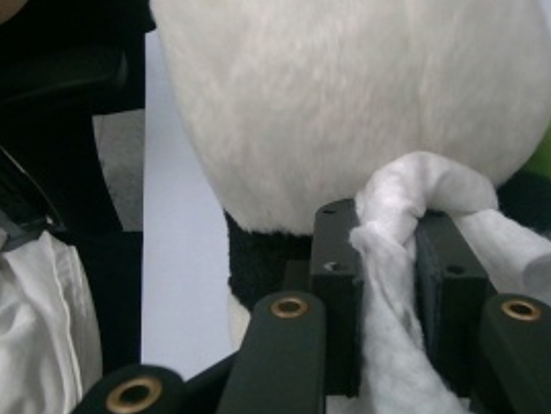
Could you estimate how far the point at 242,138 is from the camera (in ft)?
0.42

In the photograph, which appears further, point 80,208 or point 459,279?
point 80,208

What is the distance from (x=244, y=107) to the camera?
0.12 metres

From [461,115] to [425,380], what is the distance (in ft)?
0.18

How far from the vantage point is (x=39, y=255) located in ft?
1.33

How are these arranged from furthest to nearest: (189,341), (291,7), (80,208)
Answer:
(80,208)
(189,341)
(291,7)

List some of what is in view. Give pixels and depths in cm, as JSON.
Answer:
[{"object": "twisted white wipe", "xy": [392, 265], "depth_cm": 8.2}]

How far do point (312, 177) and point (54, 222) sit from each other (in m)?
1.52

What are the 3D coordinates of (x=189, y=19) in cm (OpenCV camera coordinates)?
(-2.4, -5.3, 12.8)

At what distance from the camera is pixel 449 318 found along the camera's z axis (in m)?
0.07

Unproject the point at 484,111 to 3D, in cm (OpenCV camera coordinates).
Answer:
(4.7, -2.1, 9.4)

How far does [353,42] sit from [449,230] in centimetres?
5.5

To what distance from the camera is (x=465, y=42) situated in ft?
0.30

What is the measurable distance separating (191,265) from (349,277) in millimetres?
244

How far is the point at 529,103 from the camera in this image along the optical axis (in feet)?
0.32

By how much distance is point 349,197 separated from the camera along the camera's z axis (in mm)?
108

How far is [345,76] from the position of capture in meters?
0.11

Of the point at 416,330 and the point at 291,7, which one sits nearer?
the point at 416,330
